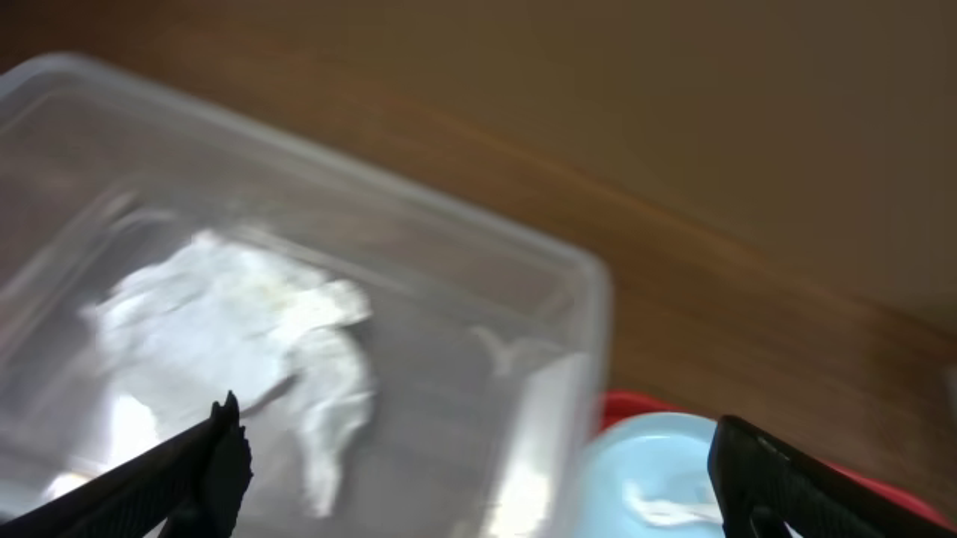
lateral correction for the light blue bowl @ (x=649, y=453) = right
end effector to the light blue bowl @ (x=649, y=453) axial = 0.156 m
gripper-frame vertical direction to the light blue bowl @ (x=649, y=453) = down
